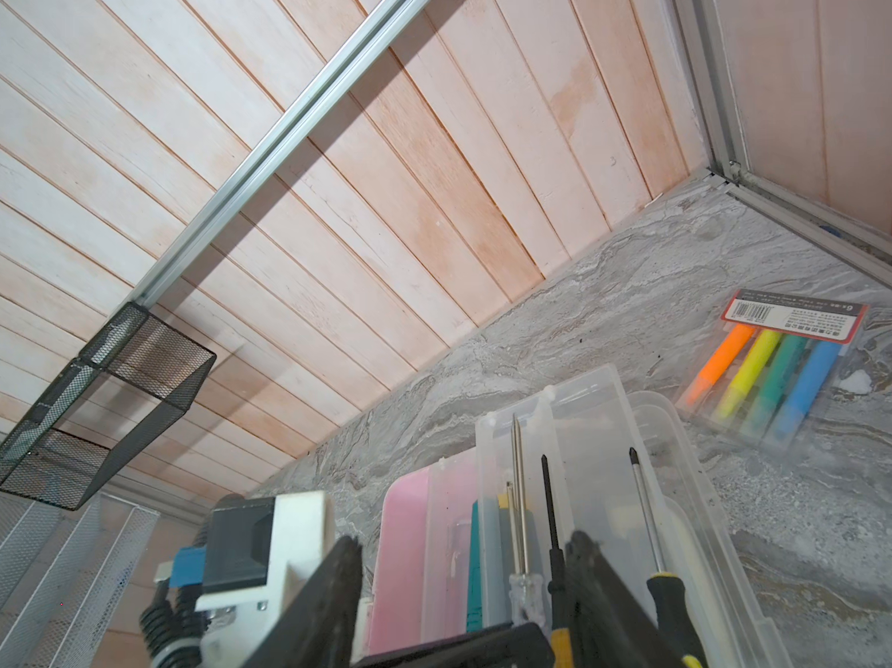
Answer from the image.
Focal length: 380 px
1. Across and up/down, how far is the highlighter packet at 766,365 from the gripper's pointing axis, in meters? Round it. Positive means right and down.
0.27, 0.08
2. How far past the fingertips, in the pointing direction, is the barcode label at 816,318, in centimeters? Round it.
23
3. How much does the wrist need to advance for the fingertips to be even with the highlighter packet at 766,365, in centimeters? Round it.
22
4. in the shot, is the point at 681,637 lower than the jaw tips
yes
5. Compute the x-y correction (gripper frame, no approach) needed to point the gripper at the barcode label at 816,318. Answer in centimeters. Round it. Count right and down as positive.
31, 4
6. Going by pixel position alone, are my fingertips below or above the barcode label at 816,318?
below
